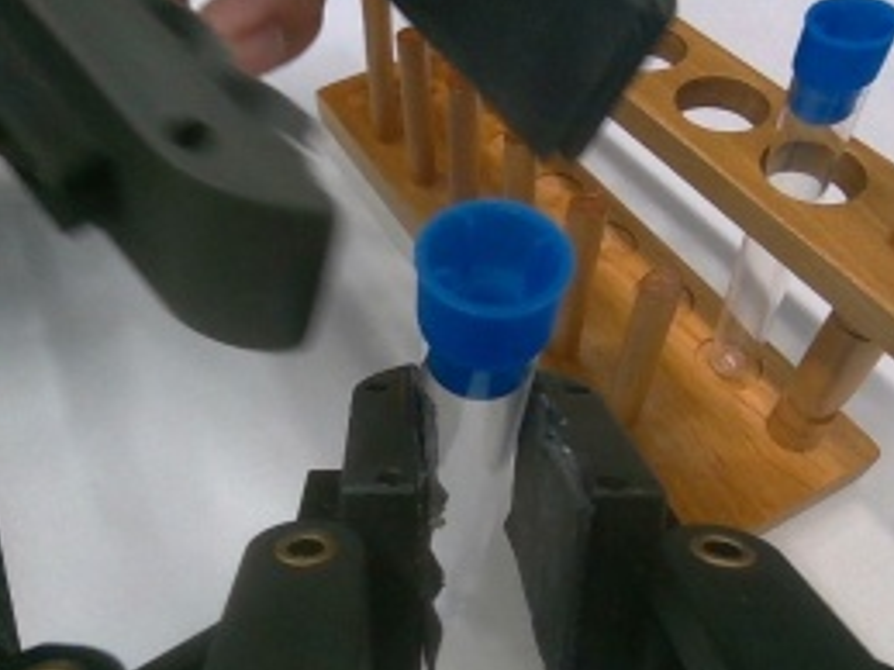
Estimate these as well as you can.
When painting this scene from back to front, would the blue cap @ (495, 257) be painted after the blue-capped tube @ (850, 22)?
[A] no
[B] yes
B
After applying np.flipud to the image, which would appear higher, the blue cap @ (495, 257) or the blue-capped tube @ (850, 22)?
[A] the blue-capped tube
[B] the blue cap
B
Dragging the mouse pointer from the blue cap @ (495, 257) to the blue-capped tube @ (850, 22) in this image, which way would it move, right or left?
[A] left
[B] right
B
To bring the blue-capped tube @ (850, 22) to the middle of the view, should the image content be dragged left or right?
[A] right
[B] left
B
